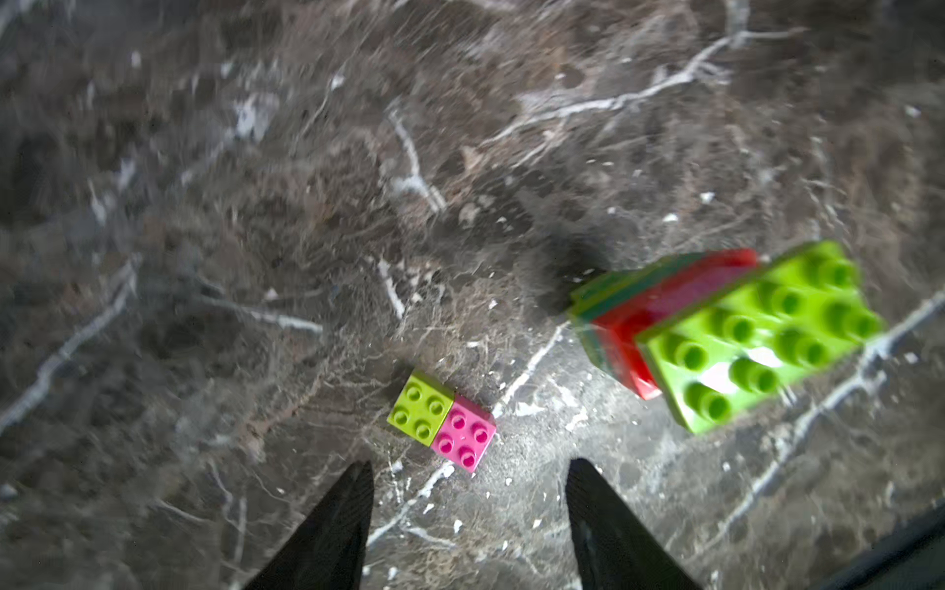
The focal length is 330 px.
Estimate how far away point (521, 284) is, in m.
0.226
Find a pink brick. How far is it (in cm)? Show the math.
Pixel: (464, 437)
Edge pixels: (443, 422), (487, 446)
Size in the image = sqrt((487 - 443)^2 + (446 - 422)^2) = 50 px
Actual size ≈ 3.0 cm
Depth = focal length * actual size / size in the image = 330 * 3.0 / 50 = 19.8 cm
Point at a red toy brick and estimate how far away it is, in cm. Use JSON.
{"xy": [687, 287], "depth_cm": 12.7}
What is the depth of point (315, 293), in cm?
22.5
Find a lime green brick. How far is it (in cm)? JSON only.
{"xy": [792, 318], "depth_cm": 9.6}
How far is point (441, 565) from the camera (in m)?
0.228
